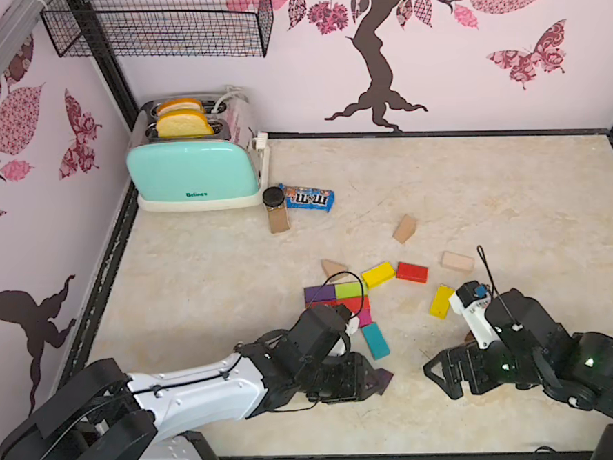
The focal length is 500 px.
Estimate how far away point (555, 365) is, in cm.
59.8
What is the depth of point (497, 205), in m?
1.102
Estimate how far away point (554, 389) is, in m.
0.593
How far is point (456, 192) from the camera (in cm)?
112.1
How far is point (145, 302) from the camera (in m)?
0.962
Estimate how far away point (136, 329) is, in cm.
91.3
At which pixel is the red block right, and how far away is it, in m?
(407, 272), 0.985 m
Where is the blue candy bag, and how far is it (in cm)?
(300, 197), 110.0 cm
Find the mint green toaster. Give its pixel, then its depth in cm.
(192, 151), 97.6 cm
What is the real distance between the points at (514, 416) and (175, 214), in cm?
77.9
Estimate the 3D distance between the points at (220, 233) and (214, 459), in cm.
47.9
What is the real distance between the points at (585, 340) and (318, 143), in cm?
77.7
